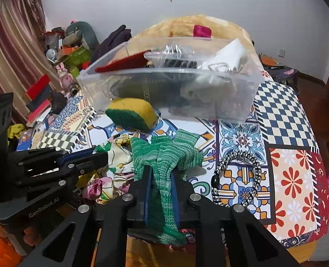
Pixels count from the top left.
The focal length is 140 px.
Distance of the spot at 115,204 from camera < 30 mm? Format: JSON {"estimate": false}
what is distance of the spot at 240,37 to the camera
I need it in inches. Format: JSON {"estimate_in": 19}
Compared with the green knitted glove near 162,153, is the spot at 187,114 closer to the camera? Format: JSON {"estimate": false}
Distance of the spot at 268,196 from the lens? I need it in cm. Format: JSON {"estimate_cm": 11}
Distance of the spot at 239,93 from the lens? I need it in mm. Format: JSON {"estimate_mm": 136}
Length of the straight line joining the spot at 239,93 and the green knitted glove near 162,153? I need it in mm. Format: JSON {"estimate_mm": 105}
